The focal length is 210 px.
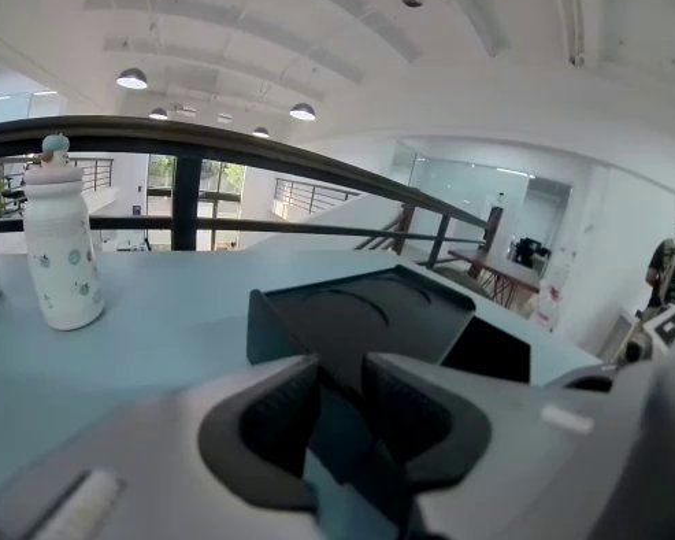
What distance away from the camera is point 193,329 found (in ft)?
0.77

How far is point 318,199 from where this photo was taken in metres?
5.19

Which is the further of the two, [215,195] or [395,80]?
[215,195]

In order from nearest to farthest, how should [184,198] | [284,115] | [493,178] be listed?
[184,198]
[493,178]
[284,115]

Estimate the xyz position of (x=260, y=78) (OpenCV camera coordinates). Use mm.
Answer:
(-1748, -4263, 3375)

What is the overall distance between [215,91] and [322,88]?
9.138ft

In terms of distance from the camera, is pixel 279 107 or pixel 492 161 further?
pixel 279 107

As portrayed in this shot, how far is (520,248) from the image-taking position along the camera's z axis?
5.53m

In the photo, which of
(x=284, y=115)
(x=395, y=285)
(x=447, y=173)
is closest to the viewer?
(x=395, y=285)

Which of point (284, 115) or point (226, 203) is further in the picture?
point (226, 203)

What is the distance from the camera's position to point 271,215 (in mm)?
7261

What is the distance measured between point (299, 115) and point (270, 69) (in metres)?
1.71

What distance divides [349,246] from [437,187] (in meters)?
3.40

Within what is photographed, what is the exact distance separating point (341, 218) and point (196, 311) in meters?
2.39

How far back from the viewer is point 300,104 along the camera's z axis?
3.09 m

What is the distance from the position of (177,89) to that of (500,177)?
8021mm

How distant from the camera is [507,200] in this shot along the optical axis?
3.42 metres

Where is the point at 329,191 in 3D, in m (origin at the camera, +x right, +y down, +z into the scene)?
(-0.202, -1.927, 4.807)

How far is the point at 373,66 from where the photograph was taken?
2987mm

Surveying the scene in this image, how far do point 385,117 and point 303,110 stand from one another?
1560 mm

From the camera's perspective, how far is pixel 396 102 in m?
3.02

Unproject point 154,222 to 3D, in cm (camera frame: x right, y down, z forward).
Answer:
(-48.4, -11.6, 42.8)

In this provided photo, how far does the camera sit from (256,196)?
682.8 cm
